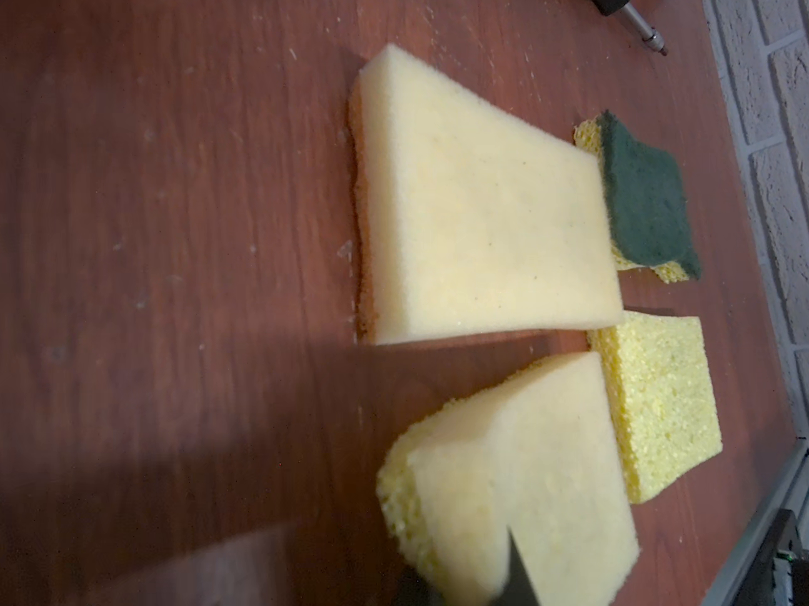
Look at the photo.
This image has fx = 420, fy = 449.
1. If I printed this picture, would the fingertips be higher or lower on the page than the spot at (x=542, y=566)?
The fingertips are higher in the picture.
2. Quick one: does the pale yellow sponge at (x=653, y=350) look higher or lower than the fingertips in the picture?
In the picture, the pale yellow sponge at (x=653, y=350) appears higher than the fingertips.
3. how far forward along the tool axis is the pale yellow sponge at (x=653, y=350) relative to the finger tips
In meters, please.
About 0.106 m.
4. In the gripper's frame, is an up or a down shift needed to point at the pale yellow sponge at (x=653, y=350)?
The gripper should go down.
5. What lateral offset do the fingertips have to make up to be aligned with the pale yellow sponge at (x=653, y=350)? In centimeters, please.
Should be 9.1 cm to the right.
